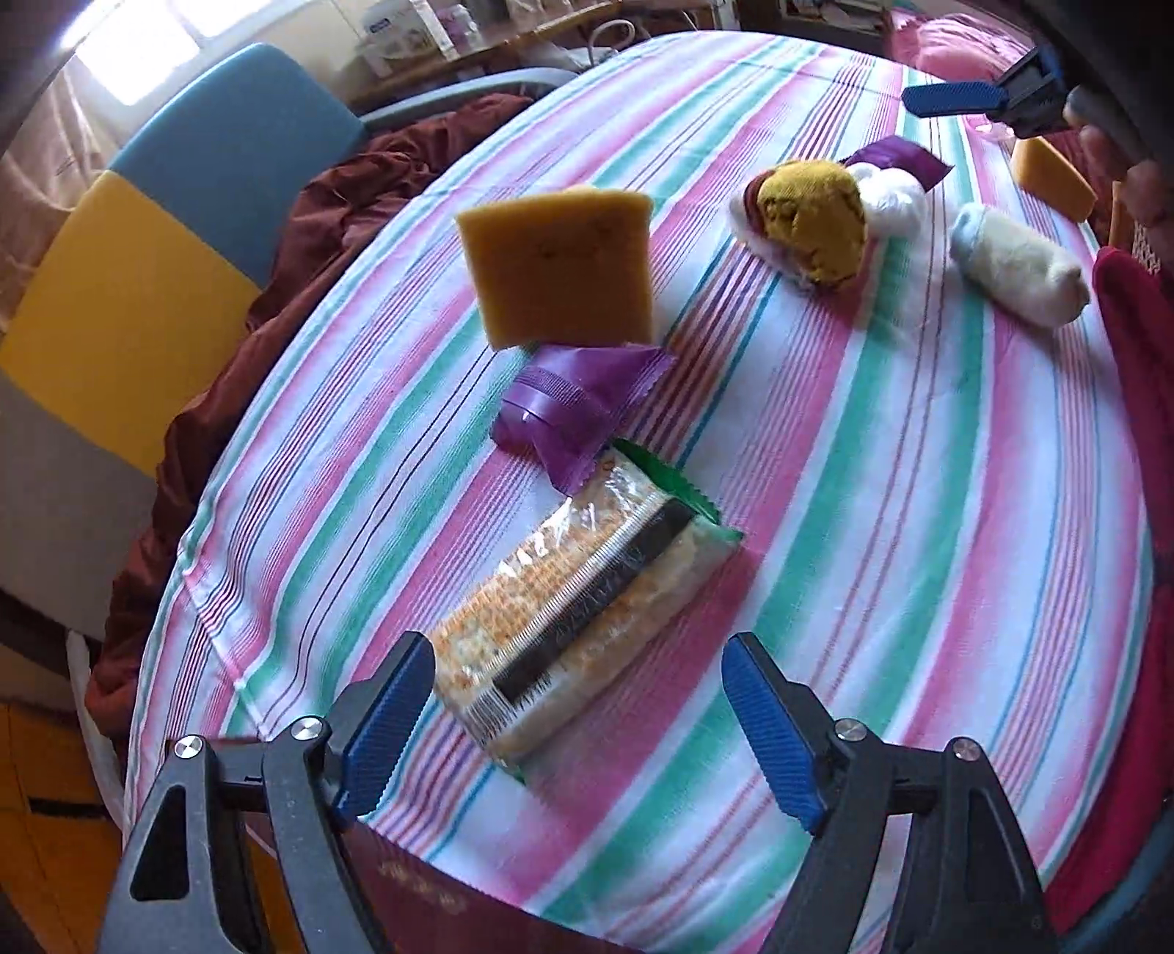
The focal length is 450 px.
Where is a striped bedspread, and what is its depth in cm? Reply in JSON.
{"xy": [923, 468], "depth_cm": 12.5}
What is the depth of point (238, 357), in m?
0.263
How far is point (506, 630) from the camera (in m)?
0.129
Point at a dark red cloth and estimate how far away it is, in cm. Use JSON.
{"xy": [336, 216], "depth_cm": 34.3}
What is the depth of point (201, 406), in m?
0.242
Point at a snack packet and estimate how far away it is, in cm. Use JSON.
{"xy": [617, 561], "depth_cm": 12.7}
